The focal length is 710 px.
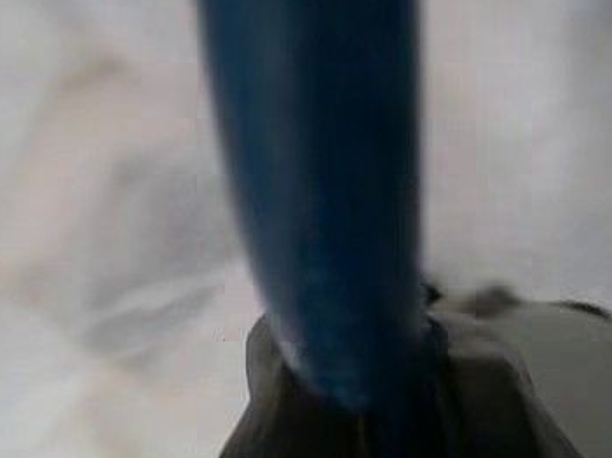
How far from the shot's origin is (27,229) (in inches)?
28.56

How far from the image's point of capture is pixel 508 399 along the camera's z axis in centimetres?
6.8

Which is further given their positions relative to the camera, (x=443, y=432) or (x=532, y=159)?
(x=532, y=159)

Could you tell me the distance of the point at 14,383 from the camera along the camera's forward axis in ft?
2.41

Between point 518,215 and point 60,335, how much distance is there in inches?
18.22

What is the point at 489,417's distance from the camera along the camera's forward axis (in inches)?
2.58

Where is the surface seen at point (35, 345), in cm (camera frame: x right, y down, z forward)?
(-27.9, 12.1, 72.6)

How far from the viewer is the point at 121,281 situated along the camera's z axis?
27.15 inches

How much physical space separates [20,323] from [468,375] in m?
0.73

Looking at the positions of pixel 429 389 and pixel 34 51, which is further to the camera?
pixel 34 51

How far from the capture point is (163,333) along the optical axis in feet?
2.22

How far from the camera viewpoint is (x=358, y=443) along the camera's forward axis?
0.210ft

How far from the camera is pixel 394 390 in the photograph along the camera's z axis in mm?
68

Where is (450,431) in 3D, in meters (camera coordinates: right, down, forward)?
(0.013, 0.019, 0.064)

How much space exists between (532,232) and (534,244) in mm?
11

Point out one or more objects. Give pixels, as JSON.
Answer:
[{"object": "blue hanger", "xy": [312, 101]}]

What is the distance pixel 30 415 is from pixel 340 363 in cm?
75.0
